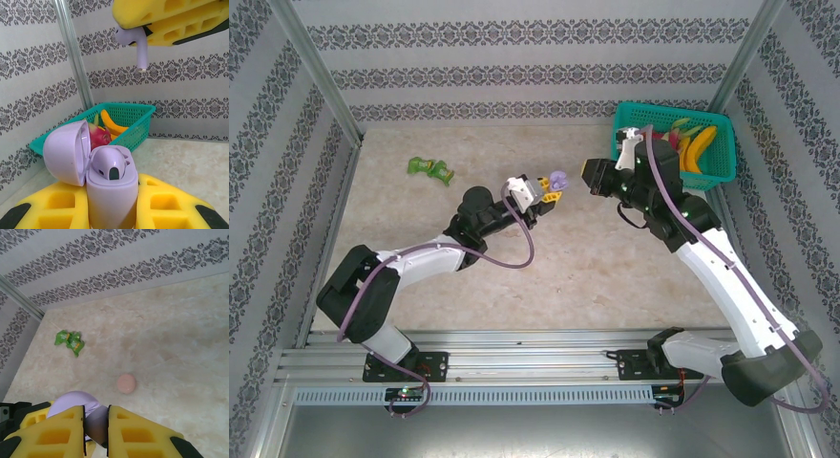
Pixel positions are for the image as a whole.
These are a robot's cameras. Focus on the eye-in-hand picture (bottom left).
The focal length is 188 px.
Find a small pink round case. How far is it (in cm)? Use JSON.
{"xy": [126, 383], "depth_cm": 46.0}
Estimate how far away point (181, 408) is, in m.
0.384
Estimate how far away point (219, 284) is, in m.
0.481
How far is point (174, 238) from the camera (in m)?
0.456
